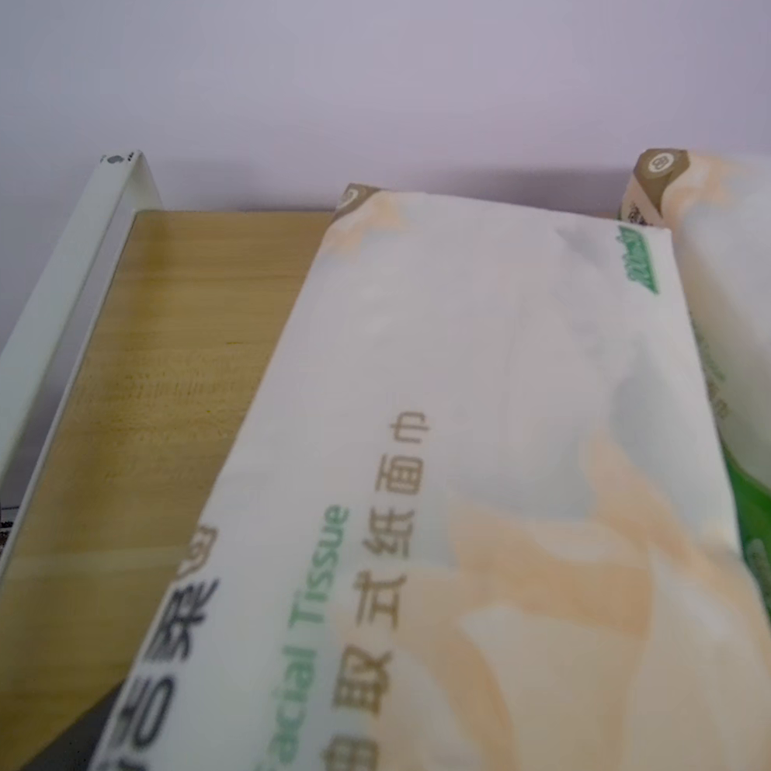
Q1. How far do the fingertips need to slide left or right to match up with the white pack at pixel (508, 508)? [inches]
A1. 0.5 in right

